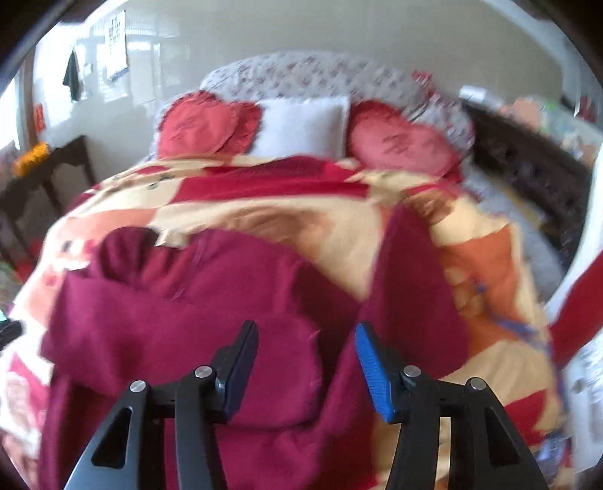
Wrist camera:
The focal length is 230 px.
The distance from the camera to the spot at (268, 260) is twenty-one centimetres.
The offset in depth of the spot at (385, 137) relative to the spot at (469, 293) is thirty-five centimetres.
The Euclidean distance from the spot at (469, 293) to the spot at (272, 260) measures thirty centimetres.
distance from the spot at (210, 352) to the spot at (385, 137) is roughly seventy-six centimetres
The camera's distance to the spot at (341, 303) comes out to twenty centimetres.
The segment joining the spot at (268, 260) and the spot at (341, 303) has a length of eight centimetres.
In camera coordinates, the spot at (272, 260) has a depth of twenty-one centimetres.
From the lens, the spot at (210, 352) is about seventeen centimetres away.
